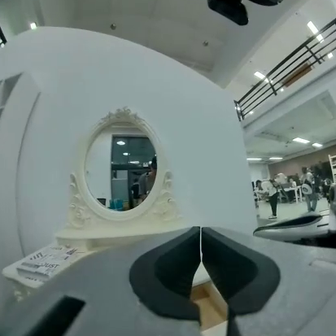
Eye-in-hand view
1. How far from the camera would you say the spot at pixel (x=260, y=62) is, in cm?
266.0
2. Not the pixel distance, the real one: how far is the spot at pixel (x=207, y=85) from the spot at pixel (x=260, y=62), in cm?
424.1
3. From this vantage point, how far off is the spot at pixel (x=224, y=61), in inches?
130.6
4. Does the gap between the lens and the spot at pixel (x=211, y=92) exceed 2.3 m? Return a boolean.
False
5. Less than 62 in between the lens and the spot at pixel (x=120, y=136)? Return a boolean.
True
